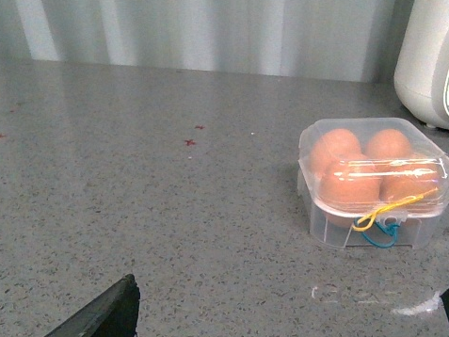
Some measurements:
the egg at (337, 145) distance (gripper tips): 206 millimetres
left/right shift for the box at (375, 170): right 70 millimetres
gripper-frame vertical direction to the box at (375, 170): down
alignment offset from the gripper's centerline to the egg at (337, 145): right 52 millimetres and down 32 millimetres
